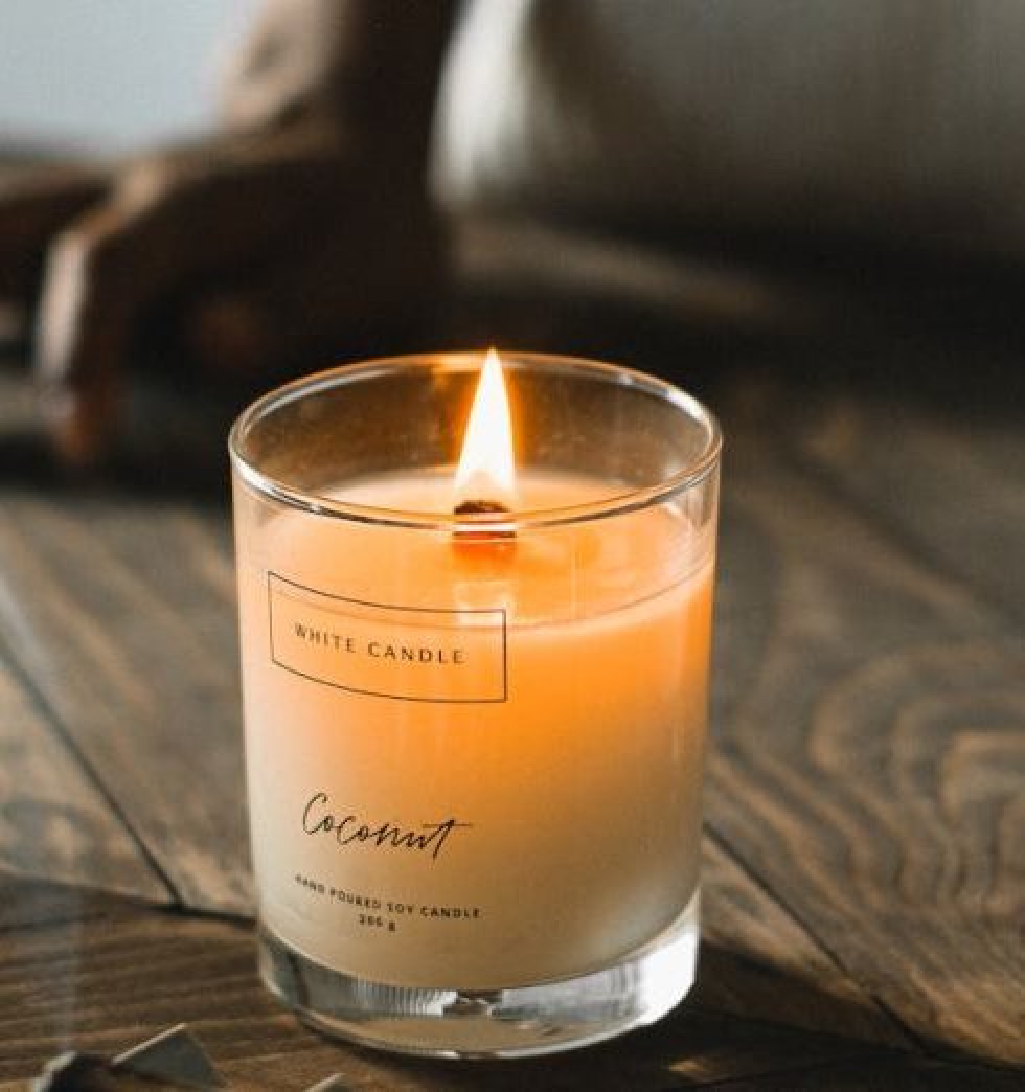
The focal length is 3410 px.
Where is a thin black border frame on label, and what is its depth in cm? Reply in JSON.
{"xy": [390, 607], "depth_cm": 53.4}
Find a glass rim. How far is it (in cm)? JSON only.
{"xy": [475, 517], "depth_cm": 52.5}
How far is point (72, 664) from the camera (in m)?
0.718
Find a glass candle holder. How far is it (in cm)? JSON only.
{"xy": [475, 699], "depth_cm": 53.8}
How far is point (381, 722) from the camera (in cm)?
54.3
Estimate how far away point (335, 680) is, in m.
0.545
